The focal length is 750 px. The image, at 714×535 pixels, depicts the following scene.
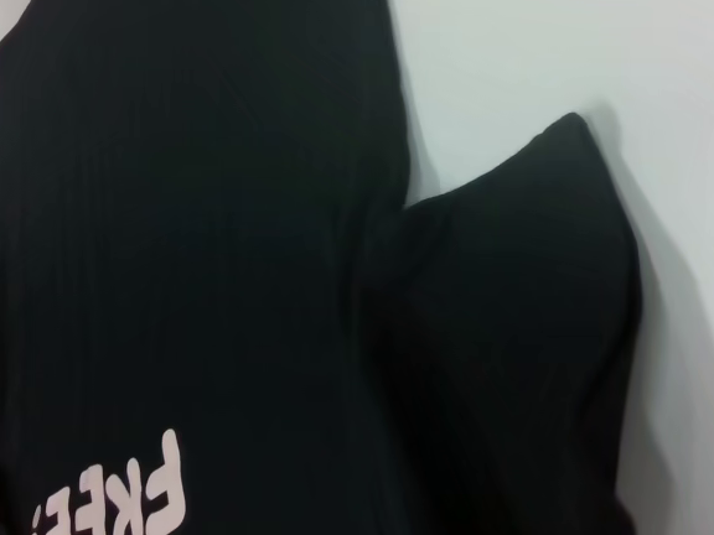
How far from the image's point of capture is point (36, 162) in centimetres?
58.8

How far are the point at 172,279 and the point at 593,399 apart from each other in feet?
0.823

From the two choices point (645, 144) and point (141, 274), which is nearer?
point (645, 144)

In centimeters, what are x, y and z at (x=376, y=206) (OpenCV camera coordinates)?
(0.8, -2.4, 29.9)

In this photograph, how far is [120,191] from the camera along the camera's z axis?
470mm

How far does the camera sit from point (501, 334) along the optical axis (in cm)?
24.3

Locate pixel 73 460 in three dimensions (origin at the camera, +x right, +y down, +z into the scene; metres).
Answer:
(-0.165, 0.112, 0.445)

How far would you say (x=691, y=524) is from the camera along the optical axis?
199mm

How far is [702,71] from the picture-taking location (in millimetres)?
219

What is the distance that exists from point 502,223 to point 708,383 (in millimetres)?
81

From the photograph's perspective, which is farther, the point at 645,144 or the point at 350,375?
the point at 350,375

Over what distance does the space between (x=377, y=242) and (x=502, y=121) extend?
6.5cm

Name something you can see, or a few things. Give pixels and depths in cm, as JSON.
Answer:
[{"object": "sleeve", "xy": [522, 338], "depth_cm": 23.7}, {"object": "lettering", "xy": [113, 505], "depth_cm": 40.0}]

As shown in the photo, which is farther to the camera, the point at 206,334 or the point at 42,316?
the point at 42,316

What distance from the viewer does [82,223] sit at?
502 millimetres

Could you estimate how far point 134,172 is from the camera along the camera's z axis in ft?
1.516

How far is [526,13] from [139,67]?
0.296 meters

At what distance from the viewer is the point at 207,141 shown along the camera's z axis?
405 mm
